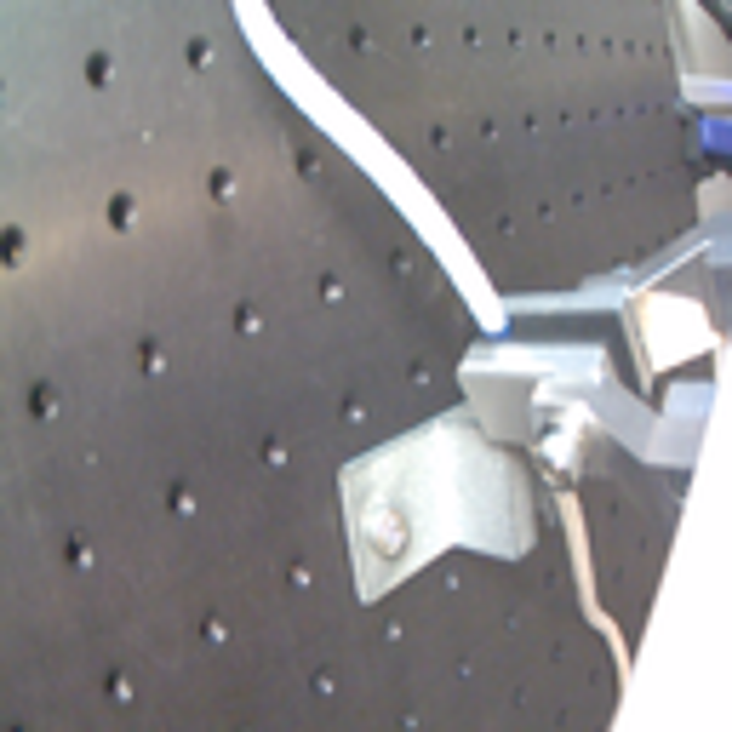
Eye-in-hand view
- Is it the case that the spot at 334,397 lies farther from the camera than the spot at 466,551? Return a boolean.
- false
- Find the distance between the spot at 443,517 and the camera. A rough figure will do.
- About 18 cm.
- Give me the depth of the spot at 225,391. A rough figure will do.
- Close to 14 cm.
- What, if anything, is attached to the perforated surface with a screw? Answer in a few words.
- A bent metal bracket
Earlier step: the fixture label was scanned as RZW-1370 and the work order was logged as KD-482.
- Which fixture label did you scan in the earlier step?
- The fixture label scanned was RZW-1370.
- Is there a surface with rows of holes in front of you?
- Yes, there is a dark surface with rows of holes in it.
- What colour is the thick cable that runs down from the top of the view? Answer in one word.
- White
